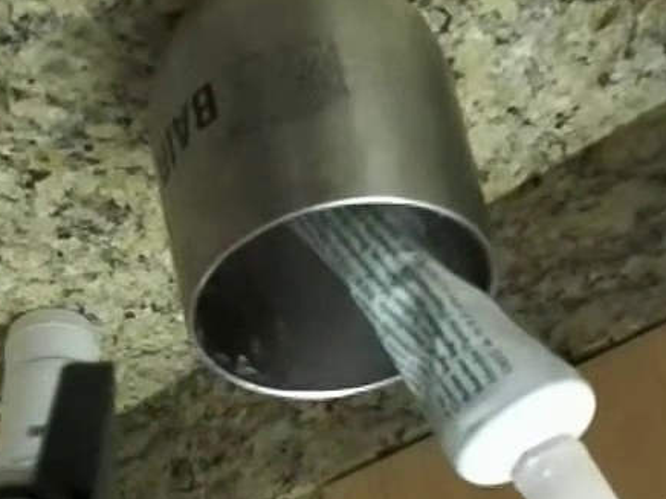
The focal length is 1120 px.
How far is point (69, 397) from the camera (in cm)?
14.4
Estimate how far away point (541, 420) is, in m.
0.259
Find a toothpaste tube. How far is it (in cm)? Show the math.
Position in the image: (466, 365)
Opposite edges: (421, 410), (507, 315)
Apparent size = √((507 − 421)² + (410 − 315)²) = 128 px
Physical size ≈ 3.1 cm
Distance = focal length × physical size / apparent size = 1120 × 3.1 / 128 = 27.1 cm
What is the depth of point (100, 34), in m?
0.342
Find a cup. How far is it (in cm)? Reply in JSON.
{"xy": [313, 107], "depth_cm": 27.9}
